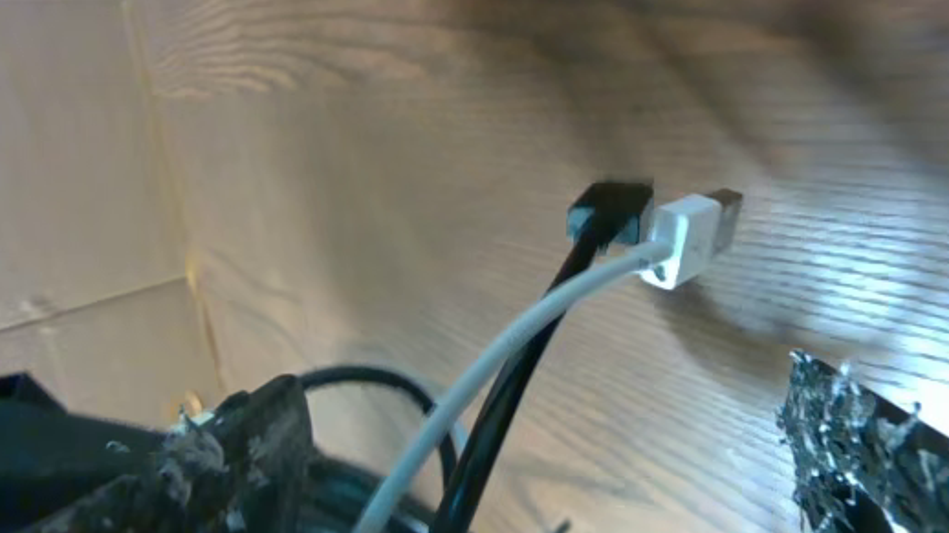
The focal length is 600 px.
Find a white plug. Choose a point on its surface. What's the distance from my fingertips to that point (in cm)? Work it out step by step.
Where the fingertips would meet: at (529, 435), depth ≈ 9.5 cm
White plug: at (693, 222), depth ≈ 15.8 cm
Ahead = object depth − fingertip depth = 15.8 − 9.5 = 6.3 cm
Right of the fingertips ≈ 4.3 cm
Down from the fingertips ≈ -3.3 cm
Straight-line distance = √(ahead² + right² + down²) = √(6.3² + 4.3² + (-3.3)²) = 8.3 cm
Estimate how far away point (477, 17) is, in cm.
25.3
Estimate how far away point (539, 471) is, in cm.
30.5
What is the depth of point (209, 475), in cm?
7.3
